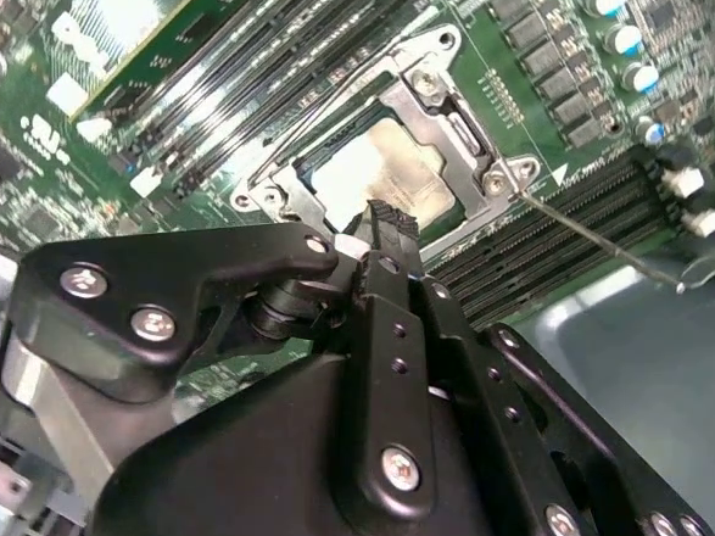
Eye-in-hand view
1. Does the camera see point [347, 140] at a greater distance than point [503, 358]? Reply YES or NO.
YES.
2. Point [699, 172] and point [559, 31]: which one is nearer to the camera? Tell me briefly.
Closer: point [559, 31]
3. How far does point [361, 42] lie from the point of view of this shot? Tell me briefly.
157 mm or so.
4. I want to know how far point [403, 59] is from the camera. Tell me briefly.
159 mm, roughly.
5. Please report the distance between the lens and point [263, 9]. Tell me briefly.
150 mm or so.
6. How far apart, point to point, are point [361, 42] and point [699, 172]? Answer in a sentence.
I'd say 133 mm.
